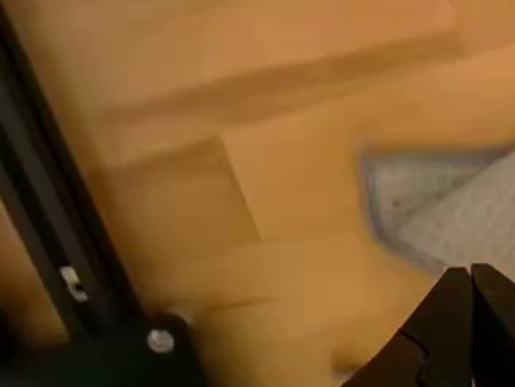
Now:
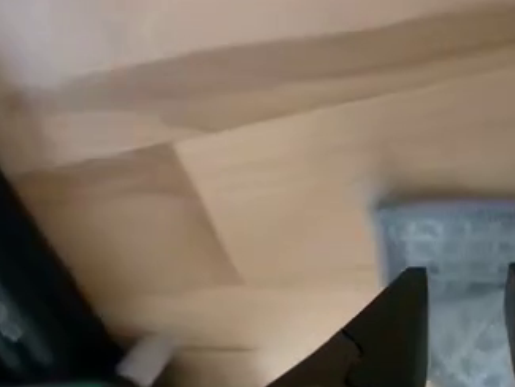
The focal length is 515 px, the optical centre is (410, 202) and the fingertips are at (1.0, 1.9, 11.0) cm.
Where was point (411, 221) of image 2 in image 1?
[382, 169]
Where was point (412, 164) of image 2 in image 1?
[378, 130]
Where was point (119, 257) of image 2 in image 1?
[165, 232]
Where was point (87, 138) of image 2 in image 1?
[153, 139]
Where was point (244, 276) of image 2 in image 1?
[263, 234]
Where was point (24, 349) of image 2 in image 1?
[89, 312]
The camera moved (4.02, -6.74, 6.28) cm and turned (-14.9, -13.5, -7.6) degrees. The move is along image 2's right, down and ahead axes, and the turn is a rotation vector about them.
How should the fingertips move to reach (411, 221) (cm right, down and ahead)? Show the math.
In image 1: (382, 169)
Lens distortion: small
With the camera's turn undone = (382, 169) rotated by (14.9, 13.5, 7.6) degrees = (521, 32)
Disparity in y = 32 - 221 = -189 px
Pixels from centre = 32 - 202 = -170 px
Depth = (focal length × move down - pixels from centre × move ahead) / disparity = (515 × (-6.74) - (-170) × 6.28) / (-189) = (-3471.1 - (-1067.6)) / (-189) = -2403.5 / (-189) = 12.7 cm
Right of the camera = (x - centre x) × depth / focal length = (411 - 410) × 12.7 / 515 = 0.0 cm
Down from the camera = (y - centre y) × depth / focal length = (221 - 202) × 12.7 / 515 = 0.5 cm
From the fingertips = (right, down, depth) - fingertips = (0.0, 0.5, 12.7) - (1.0, 1.9, 11.0) = (-1.0, -1.4, 1.7) cm
Would the fingertips close on that exact spot? no
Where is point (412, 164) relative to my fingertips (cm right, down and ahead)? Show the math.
In image 1: (378, 130)
Lens distortion: small
With the camera's turn undone = (378, 130) rotated by (14.9, 13.5, 7.6) degrees = (523, -13)
Disparity in y = -13 - 164 = -177 px
Pixels from centre = -13 - 202 = -215 px
Depth = (focal length × move down - pixels from centre × move ahead) / disparity = (515 × (-6.74) - (-215) × 6.28) / (-177) = (-3471.1 - (-1350.2)) / (-177) = -2120.9 / (-177) = 12.0 cm
Right of the camera = (x - centre x) × depth / focal length = (412 - 410) × 12.0 / 515 = 0.0 cm
Down from the camera = (y - centre y) × depth / focal length = (164 - 202) × 12.0 / 515 = -0.9 cm
From the fingertips = (right, down, depth) - fingertips = (0.0, -0.9, 12.0) - (1.0, 1.9, 11.0) = (-1.0, -2.8, 1.0) cm
Would the fingertips close on that exact spot? no
